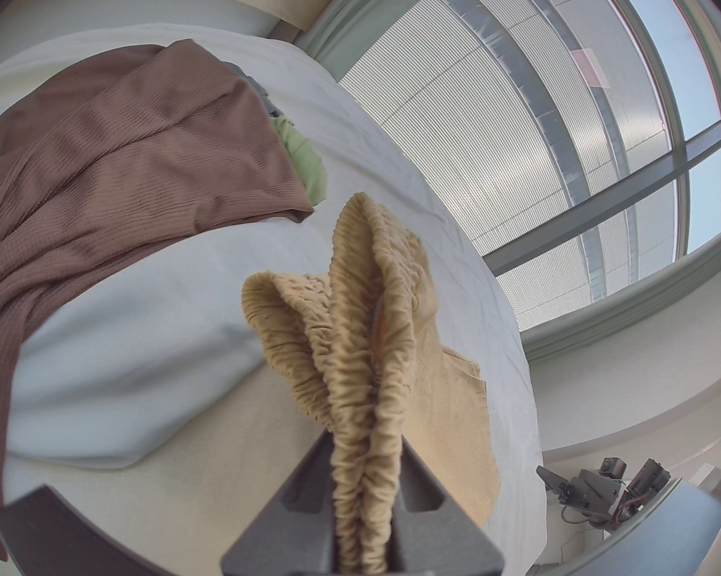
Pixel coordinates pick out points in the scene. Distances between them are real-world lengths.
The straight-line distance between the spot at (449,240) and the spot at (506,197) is 75 centimeters.
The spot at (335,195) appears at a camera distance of 33 centimeters.
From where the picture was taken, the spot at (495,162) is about 102 centimeters away.
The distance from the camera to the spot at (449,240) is 73 centimeters.
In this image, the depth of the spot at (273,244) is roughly 16 centimeters.
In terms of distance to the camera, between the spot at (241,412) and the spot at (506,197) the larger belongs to the spot at (506,197).
